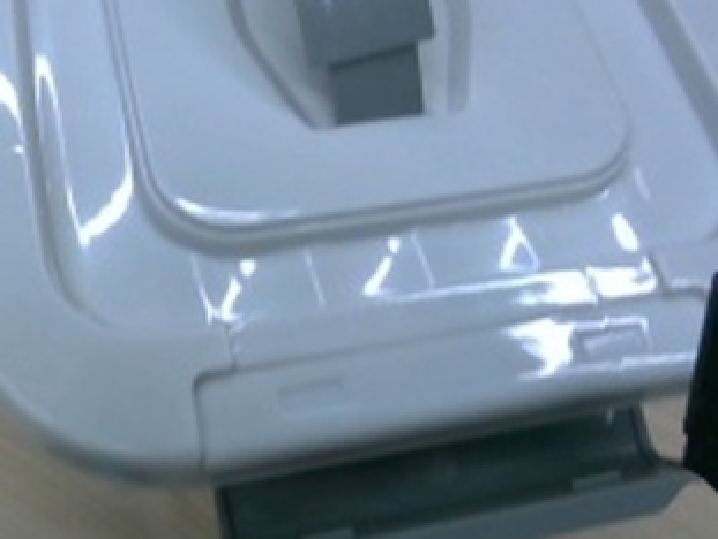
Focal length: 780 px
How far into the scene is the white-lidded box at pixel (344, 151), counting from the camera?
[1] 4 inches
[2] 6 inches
2
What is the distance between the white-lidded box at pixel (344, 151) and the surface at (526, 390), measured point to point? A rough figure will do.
2 inches.
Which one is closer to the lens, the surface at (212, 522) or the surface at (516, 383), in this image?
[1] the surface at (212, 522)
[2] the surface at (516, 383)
2
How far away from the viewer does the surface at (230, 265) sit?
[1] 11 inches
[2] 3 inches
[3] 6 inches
3
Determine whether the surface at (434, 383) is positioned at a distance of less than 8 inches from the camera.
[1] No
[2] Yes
2
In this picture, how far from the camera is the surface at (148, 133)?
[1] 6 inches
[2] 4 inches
1
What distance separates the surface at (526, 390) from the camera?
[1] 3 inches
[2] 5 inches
2
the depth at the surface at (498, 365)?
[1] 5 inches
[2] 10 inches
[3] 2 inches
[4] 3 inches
1
